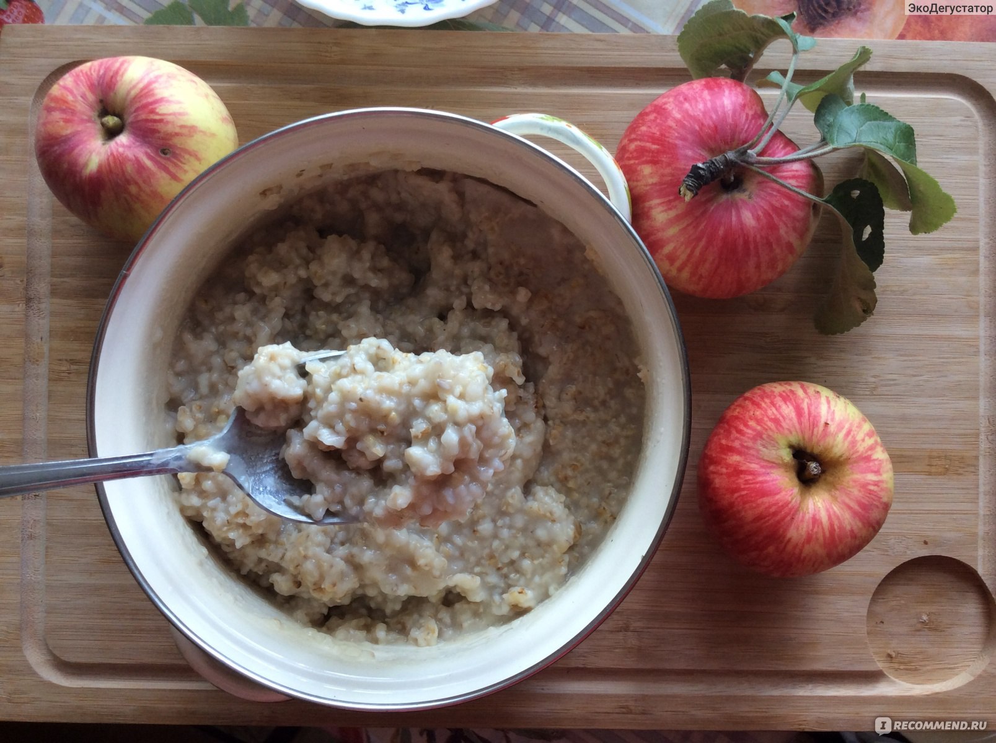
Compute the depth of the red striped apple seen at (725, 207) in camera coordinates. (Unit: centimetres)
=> 42.2 centimetres, roughly.
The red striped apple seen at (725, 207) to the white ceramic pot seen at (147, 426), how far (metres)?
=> It's about 0.214 metres.
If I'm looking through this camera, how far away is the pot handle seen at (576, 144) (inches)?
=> The pot handle seen at (576, 144) sits about 16.5 inches away.
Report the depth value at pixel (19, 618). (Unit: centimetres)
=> The depth is 45.4 centimetres.
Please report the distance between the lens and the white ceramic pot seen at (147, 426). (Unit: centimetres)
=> Somewhere near 41.0 centimetres.
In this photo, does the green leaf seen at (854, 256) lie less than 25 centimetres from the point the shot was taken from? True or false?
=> False
